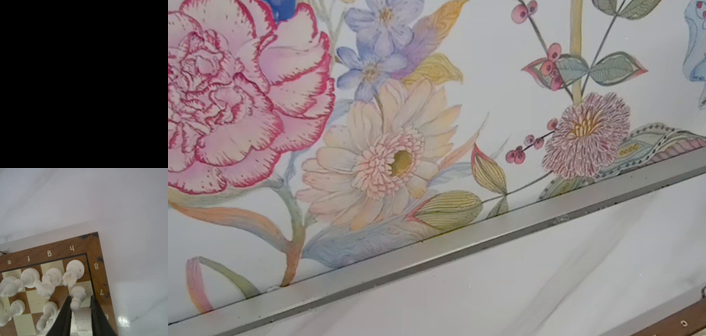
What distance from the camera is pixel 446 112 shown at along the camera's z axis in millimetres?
371

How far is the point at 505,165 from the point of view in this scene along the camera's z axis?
42.1 cm

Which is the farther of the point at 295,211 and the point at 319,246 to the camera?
the point at 319,246

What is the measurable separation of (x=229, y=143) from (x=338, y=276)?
142 millimetres

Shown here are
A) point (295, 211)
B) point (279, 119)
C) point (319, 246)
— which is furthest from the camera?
point (319, 246)

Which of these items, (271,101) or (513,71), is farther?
(513,71)

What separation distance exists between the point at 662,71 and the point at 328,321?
35.2cm

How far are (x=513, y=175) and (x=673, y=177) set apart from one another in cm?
15.9

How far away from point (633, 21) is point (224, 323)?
403mm

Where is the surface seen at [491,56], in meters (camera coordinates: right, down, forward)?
(0.041, -0.073, 0.359)

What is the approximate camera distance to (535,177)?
44.2 cm

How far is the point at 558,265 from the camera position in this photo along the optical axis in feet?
1.243

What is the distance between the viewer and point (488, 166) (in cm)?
41.6

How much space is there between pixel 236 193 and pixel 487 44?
0.685 feet

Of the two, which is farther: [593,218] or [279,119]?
[593,218]

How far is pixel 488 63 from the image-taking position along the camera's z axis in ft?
1.187

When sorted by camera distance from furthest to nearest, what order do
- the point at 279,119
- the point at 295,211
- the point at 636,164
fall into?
the point at 636,164, the point at 295,211, the point at 279,119

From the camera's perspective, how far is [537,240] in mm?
397

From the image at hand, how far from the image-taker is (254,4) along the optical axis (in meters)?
0.285

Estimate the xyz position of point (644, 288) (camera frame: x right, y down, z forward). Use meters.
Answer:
(0.164, 0.090, 0.357)

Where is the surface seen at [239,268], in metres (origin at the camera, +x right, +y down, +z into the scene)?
(-0.164, 0.080, 0.383)

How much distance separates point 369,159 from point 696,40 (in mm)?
298

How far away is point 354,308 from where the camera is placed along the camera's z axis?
0.365m
